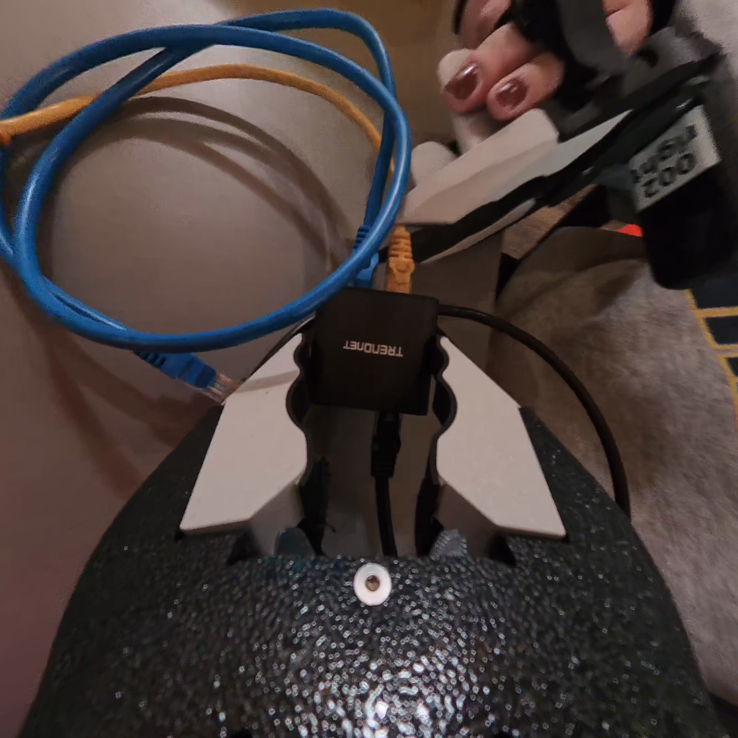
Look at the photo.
[request] Say how far the surface at (703, 635) is from the surface at (382, 476).
[reply] About 0.190 m apart.
[request] distance camera the surface at (467, 297)
[reply] Roughly 0.206 m.
[request] Next, the distance between the surface at (467, 297) and the surface at (143, 103).
[reply] About 0.202 m, straight-line.
[request] In terms of distance to the camera, which is greater: the surface at (308, 324) or the surface at (382, 476)?
[reply] That would be the surface at (308, 324).
[request] Quick check: how far is the surface at (308, 324) from the surface at (699, 402)?
[reply] Around 0.234 m.
[request] is the camera less than 0.46 m away from the surface at (699, 402)
[reply] yes
[request] Work out how far the surface at (143, 103) is from the camera's viewpoint.
[reply] 0.151 m or so.
